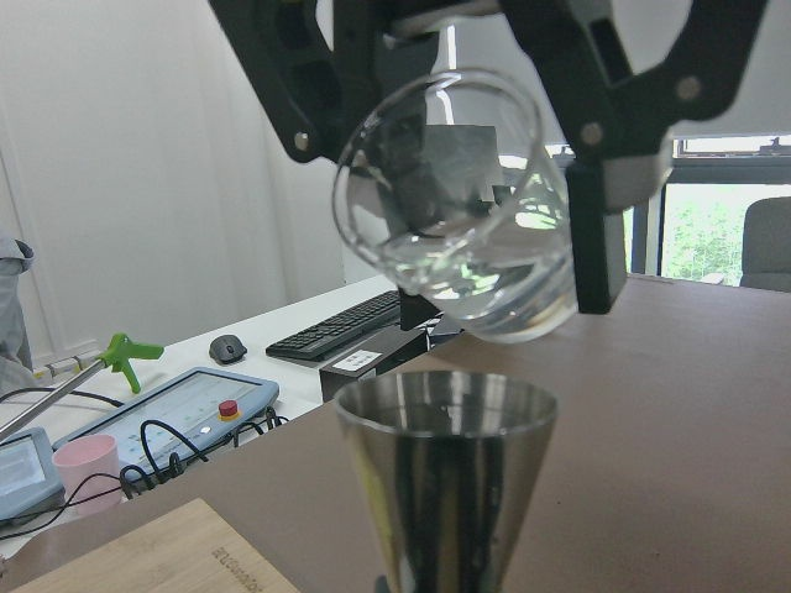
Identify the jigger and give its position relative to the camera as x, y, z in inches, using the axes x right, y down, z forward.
(0.4, 1.1, 4.5)
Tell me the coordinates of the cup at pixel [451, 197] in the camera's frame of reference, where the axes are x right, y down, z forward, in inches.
(0.7, -1.3, 7.4)
